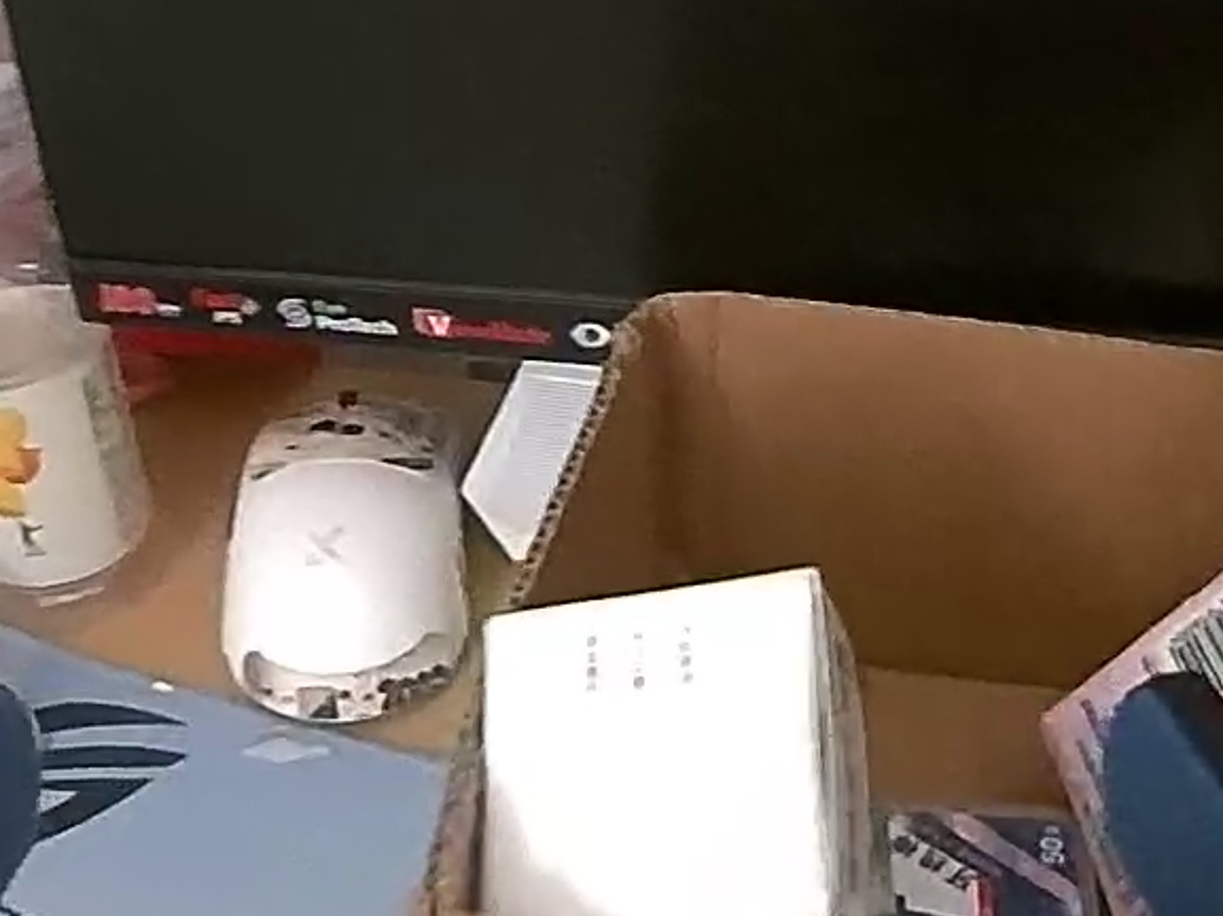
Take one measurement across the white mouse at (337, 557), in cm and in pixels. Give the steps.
Actual size ≈ 5.9 cm
Opposite edges: (227, 557), (463, 557)
Size in the image = 463 - 227 = 236 px
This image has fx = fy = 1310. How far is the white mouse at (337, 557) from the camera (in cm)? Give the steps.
Depth = focal length · actual size / size in the image = 1310 · 5.9 / 236 = 32.8 cm
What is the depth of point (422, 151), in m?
0.255
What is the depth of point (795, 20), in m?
0.226
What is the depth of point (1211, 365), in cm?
23.6
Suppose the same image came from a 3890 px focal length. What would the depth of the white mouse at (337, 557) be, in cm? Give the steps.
Depth = focal length · actual size / size in the image = 3890 · 5.9 / 236 = 97.2 cm
